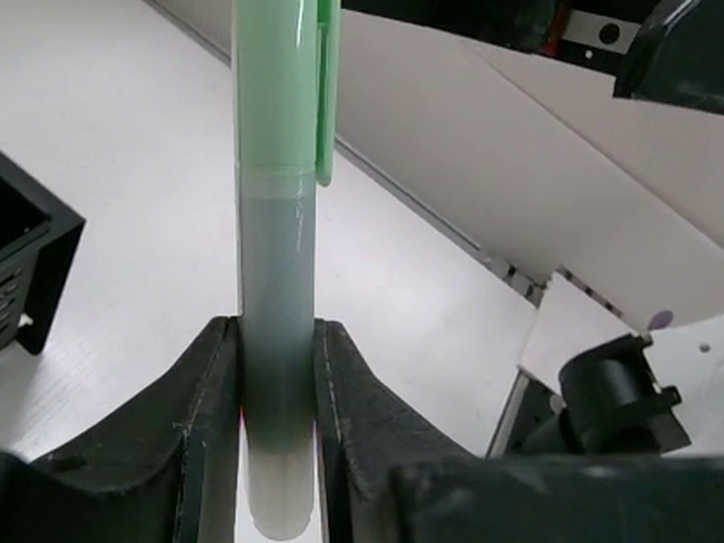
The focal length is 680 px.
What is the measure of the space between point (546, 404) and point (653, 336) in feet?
0.578

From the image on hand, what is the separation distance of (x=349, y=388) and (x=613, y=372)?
43.7 cm

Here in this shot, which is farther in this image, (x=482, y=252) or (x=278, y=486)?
(x=482, y=252)

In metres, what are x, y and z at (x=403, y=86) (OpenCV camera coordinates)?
(0.047, -0.213, 0.788)

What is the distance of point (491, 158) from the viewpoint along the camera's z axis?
0.790 m

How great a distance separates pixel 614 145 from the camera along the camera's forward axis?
28.98 inches

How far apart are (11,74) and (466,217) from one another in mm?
518

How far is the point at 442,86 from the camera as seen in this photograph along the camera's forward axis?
2.533 ft

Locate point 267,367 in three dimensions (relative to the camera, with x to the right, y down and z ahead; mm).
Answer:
(-18, 18, 128)

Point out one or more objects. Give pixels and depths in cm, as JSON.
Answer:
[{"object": "green highlighter", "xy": [278, 177], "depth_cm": 11.5}]

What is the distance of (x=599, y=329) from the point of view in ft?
2.562

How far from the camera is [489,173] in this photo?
2.622 ft

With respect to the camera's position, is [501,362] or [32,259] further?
[501,362]

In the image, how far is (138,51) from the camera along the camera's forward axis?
0.703 metres

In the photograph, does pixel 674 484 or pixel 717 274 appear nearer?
pixel 674 484

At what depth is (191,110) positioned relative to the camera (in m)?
0.682

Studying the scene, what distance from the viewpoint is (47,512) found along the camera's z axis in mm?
40

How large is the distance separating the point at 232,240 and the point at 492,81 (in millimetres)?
350
